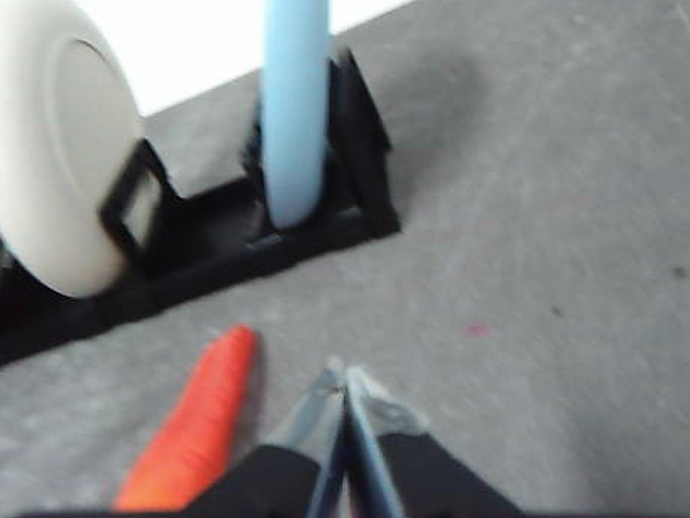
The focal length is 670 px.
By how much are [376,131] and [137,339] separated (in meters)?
0.21

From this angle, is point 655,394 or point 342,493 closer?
point 342,493

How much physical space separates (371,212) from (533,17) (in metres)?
0.29

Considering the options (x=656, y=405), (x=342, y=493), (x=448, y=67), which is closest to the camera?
(x=342, y=493)

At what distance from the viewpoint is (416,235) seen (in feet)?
1.29

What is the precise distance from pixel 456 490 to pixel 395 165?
396 millimetres

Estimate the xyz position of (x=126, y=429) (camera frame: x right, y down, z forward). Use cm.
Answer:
(-11.8, 9.3, 36.5)

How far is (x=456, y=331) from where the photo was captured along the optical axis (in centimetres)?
31.9

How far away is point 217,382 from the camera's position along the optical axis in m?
0.33

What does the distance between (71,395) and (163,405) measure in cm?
8.2

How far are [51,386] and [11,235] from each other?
117mm

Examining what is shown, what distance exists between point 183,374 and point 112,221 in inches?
4.16

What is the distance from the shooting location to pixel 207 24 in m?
0.73

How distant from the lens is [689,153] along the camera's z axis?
0.35 m

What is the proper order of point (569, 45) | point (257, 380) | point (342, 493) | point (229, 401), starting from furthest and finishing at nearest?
point (569, 45) → point (257, 380) → point (229, 401) → point (342, 493)

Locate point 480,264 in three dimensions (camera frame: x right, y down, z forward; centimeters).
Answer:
(7.1, 0.3, 35.0)

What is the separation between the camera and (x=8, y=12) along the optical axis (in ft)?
1.16

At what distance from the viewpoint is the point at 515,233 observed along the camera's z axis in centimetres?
35.7

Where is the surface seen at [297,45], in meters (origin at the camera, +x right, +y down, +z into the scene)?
(-0.022, -0.099, 0.310)

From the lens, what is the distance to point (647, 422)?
9.59 inches

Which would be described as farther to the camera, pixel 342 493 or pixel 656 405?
pixel 656 405

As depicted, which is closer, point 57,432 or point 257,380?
point 257,380

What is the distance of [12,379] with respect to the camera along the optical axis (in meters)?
0.46
